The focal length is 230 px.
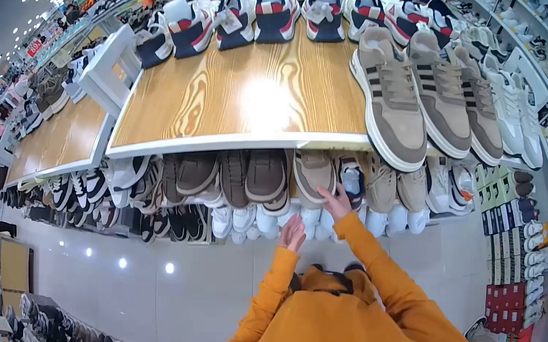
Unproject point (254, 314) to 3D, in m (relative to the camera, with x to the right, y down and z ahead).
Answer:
(-0.041, 0.300, 0.401)

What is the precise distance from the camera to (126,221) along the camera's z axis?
0.99 meters

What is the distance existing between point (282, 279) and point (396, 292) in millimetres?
248

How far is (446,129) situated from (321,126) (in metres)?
0.23

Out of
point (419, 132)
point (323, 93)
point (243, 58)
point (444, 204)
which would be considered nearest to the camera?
point (419, 132)

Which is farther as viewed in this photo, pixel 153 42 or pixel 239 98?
pixel 153 42

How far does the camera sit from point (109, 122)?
1.554 ft

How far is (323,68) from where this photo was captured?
16.91 inches

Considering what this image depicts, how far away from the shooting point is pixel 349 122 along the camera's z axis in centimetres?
37.3

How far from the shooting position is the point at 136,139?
423 millimetres

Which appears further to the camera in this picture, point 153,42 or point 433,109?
point 153,42

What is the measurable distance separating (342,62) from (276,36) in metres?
0.16

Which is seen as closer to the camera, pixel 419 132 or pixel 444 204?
pixel 419 132

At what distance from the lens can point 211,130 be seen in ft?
1.32

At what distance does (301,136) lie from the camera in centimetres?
37.3

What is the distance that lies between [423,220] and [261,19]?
104.8 cm

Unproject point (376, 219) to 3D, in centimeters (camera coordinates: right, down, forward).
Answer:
(47.2, 21.1, 94.0)

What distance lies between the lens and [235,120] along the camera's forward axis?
0.40 meters

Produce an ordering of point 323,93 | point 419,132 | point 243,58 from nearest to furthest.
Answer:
point 419,132 < point 323,93 < point 243,58

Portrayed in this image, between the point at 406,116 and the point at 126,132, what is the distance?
0.56 m

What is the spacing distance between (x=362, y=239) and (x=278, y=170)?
10.67 inches

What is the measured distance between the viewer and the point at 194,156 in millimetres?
617

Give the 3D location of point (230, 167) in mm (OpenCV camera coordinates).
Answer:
(-120, -10, 616)
